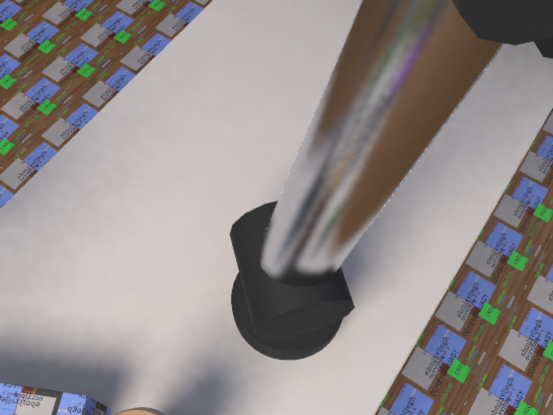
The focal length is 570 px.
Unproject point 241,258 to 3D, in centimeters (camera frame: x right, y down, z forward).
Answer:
(-3.6, 5.2, 58.9)

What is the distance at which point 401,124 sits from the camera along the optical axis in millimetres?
336

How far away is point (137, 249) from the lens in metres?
0.751

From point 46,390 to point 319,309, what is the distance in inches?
11.33

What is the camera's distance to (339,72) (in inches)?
13.69

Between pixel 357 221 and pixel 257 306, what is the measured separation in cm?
17.1

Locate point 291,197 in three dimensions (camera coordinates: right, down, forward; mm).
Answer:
(12, -8, 454)

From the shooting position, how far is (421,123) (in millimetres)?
334

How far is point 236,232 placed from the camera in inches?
23.61

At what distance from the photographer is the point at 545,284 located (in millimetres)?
1453

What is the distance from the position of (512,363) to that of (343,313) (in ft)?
3.100

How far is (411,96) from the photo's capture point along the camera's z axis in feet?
1.033

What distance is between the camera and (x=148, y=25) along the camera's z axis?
1856 millimetres

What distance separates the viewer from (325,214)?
1.421ft

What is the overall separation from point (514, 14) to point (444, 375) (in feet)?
4.070

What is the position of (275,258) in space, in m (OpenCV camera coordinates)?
(-0.001, 0.047, 0.528)
